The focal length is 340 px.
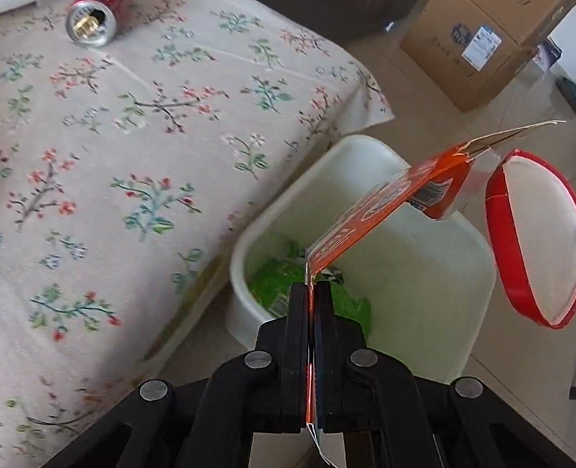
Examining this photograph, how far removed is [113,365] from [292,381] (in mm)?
128

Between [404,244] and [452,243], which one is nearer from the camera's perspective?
[452,243]

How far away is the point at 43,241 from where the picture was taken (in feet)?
0.520

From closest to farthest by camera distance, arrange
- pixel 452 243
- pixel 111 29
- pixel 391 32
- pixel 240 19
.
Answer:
pixel 111 29, pixel 240 19, pixel 452 243, pixel 391 32

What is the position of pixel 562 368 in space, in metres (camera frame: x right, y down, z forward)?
(0.739, 0.394, 0.639)

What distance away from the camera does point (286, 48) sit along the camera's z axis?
0.935 feet

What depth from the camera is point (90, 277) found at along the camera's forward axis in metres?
0.161

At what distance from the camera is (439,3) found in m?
0.765

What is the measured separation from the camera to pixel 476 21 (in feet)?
2.343

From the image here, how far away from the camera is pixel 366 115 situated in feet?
1.094

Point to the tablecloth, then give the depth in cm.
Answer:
(114, 144), 19.7 cm

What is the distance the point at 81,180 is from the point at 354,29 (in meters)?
0.827

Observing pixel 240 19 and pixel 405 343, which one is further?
pixel 405 343

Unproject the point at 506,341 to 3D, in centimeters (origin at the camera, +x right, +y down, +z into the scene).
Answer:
(48.6, 25.7, 61.6)

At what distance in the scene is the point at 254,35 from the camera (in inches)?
11.10

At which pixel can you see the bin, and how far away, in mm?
(437, 275), 381 mm

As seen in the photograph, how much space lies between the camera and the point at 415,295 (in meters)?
0.413

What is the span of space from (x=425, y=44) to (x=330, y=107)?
0.896 m

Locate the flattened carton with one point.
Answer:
(376, 215)

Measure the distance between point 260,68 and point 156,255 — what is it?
18.2 centimetres
